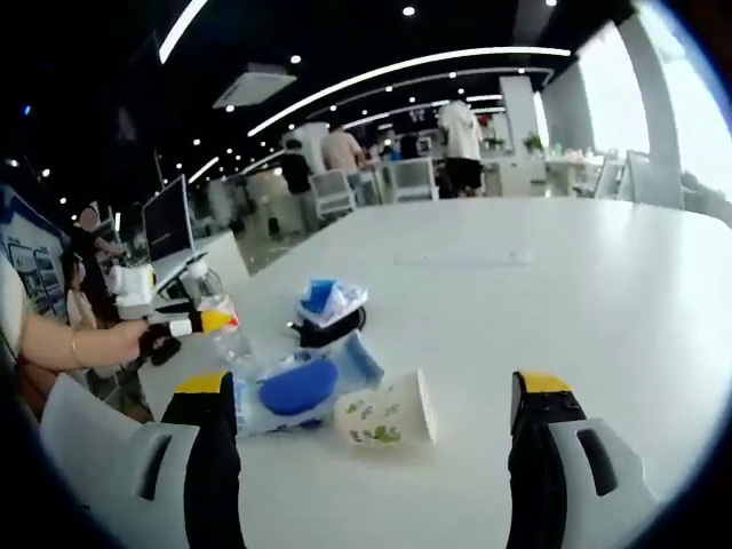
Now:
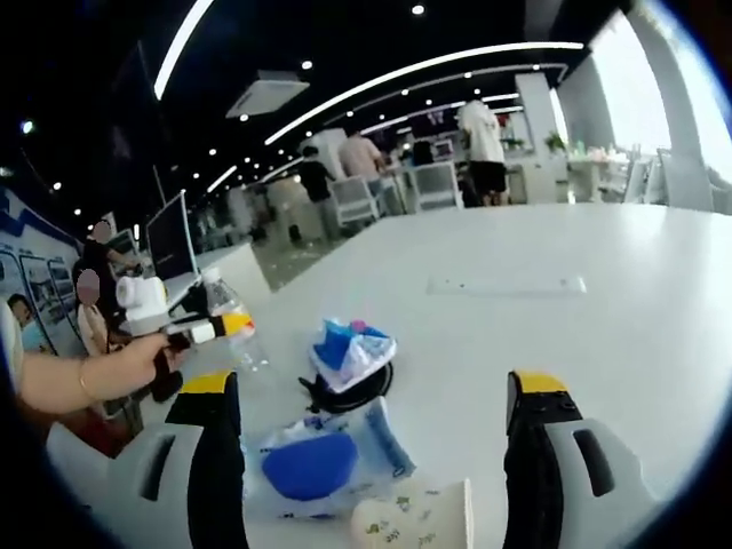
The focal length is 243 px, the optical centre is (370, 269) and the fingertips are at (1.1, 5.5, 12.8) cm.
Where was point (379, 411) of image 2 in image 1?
[354, 338]
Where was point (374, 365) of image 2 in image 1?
[351, 305]
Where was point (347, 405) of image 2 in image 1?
[329, 340]
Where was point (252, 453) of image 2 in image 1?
[249, 386]
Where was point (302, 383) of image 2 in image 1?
[292, 328]
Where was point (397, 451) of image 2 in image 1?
[369, 364]
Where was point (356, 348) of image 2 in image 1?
[336, 291]
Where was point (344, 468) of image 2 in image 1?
[327, 385]
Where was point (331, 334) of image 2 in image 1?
[316, 288]
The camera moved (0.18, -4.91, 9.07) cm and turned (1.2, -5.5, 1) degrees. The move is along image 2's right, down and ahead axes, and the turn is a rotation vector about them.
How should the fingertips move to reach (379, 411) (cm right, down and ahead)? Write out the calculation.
Same point in image 1: (354, 338)
Lens distortion: too large to triangulate
Estimated depth ≈ 22.2 cm
Right of the camera ≈ 0.9 cm
Down from the camera ≈ 14.7 cm
From the fingertips = (right, down, depth) - fingertips = (0.9, 14.7, 22.2) - (1.1, 5.5, 12.8) = (-0.2, 9.2, 9.4) cm
Is that point where the fingertips would close? no
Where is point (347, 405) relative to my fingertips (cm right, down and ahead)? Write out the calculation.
Same point in image 1: (329, 340)
Lens distortion: too large to triangulate
Estimated depth ≈ 25.2 cm
Right of the camera ≈ -2.8 cm
Down from the camera ≈ 15.9 cm
From the fingertips = (right, down, depth) - fingertips = (-2.8, 15.9, 25.2) - (1.1, 5.5, 12.8) = (-3.9, 10.4, 12.4) cm
Is that point where the fingertips would close? no
